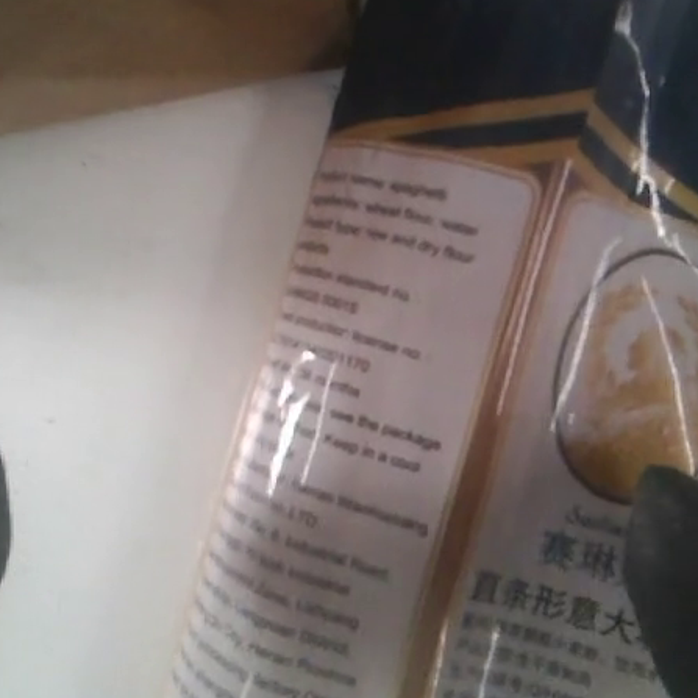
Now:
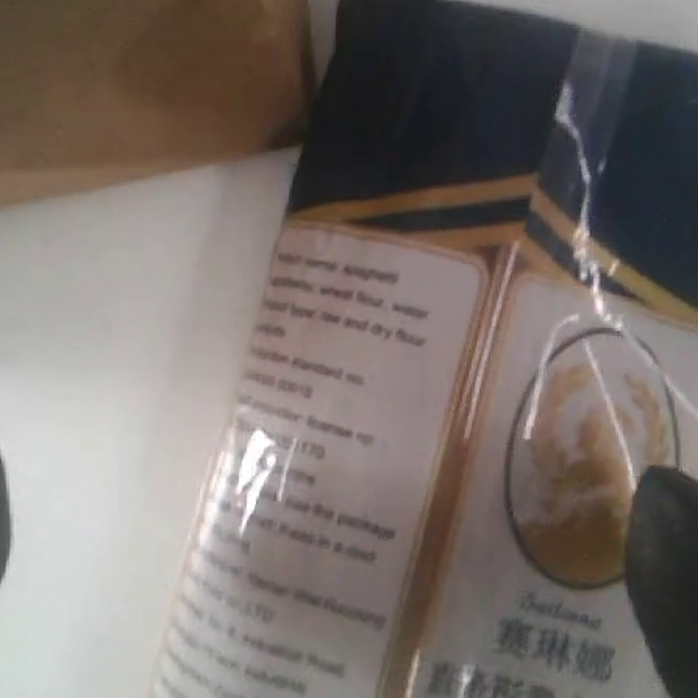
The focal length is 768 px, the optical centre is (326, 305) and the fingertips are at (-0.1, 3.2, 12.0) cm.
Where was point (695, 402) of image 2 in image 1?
out of view
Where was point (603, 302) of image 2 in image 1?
[660, 222]
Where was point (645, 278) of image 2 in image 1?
out of view
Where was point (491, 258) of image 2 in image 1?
[543, 175]
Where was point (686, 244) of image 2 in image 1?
out of view
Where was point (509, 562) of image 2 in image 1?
[555, 477]
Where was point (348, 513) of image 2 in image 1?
[393, 424]
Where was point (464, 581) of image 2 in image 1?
[510, 495]
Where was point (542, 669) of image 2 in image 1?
[586, 580]
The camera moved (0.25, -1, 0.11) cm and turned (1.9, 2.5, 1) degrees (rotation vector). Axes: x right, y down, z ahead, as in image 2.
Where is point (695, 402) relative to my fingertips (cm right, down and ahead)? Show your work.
Same point in image 1: out of view, so can't triangulate
Depth by eye ≈ 13.5 cm
Right of the camera = (x - centre x) × depth / focal length = (695 - 326) × 13.5 / 768 = 6.5 cm
Down from the camera = (y - centre y) × depth / focal length = (402 - 305) × 13.5 / 768 = 1.7 cm
Offset = (right, down, depth) - fingertips = (6.5, 1.7, 13.5) - (-0.1, 3.2, 12.0) = (6.6, -1.5, 1.5) cm
Between the fingers? no
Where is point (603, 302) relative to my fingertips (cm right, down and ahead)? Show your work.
Same point in image 1: (660, 222)
Lens distortion: small
Without the rotation = (660, 222) rotated by (-1.9, -2.5, -1) degrees = (619, 244)
Parallax in y = 244 - 302 = -58 px
Pixels from centre = 244 - 305 = -61 px
Depth = (focal length × move down - pixels from centre × move ahead) / parallax = (768 × (-1) - (-61) × 0.11) / (-58) = (-768 - (-6.71)) / (-58) = -761.29 / (-58) = 13.1 cm
Right of the camera = (x - centre x) × depth / focal length = (603 - 326) × 13.1 / 768 = 4.7 cm
Down from the camera = (y - centre y) × depth / focal length = (302 - 305) × 13.1 / 768 = -0.1 cm
Offset = (right, down, depth) - fingertips = (4.7, -0.1, 13.1) - (-0.1, 3.2, 12.0) = (4.8, -3.3, 1.1) cm
Between the fingers? no
